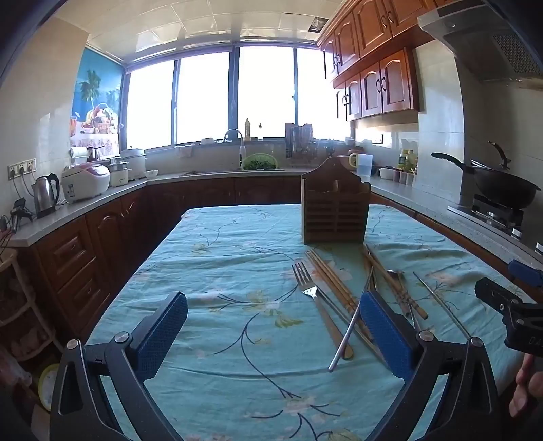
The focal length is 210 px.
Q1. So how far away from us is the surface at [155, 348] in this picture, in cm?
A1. 6.6 centimeters

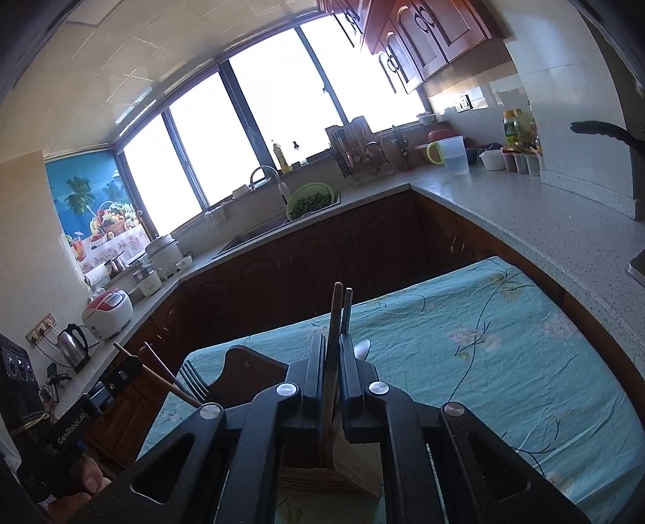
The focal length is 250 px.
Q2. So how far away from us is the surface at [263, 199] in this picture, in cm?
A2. 164.9 centimeters

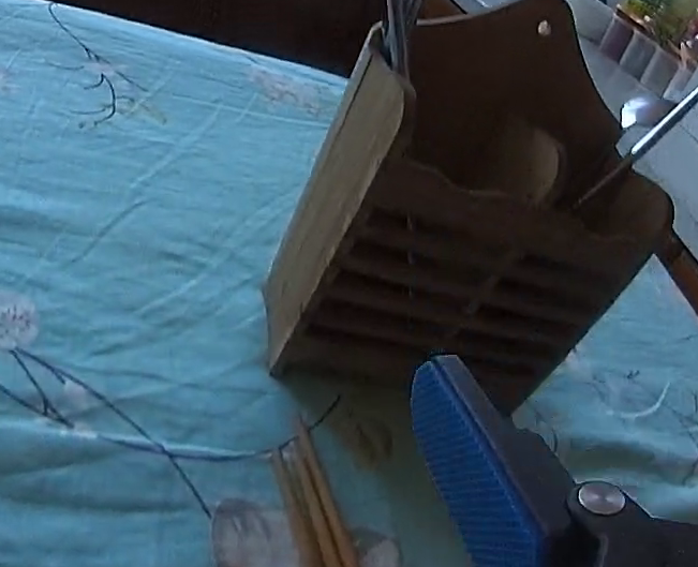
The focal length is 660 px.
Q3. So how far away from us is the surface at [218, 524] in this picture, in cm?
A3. 22.3 centimeters

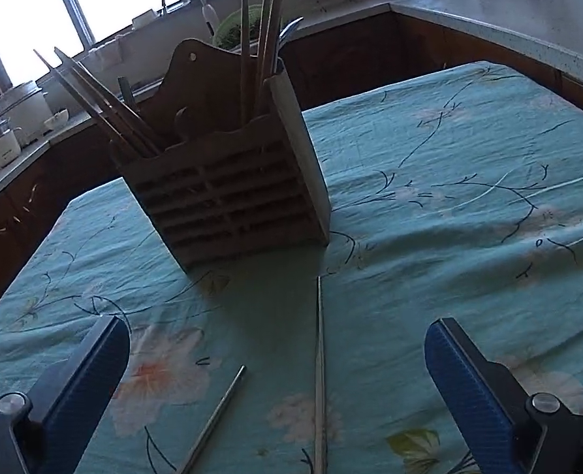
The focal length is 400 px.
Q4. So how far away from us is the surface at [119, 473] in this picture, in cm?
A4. 20.2 centimeters

